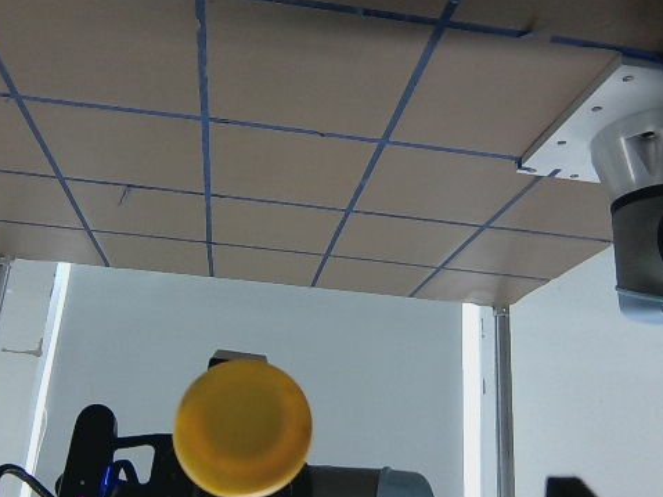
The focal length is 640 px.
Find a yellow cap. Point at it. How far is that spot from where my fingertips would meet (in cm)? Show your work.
Where the fingertips would meet: pixel (345, 494), depth ≈ 16.0 cm
Yellow cap: pixel (241, 439), depth ≈ 18.7 cm
Ahead = object depth - fingertip depth = 18.7 - 16.0 = 2.7 cm
Right of the fingertips ≈ -2.8 cm
Down from the fingertips ≈ -0.6 cm
Straight-line distance = √(ahead² + right² + down²) = √(2.7² + (-2.8)² + (-0.6)²) = 3.9 cm
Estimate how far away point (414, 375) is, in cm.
251.0
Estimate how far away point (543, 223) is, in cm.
109.3
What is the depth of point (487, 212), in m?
1.066
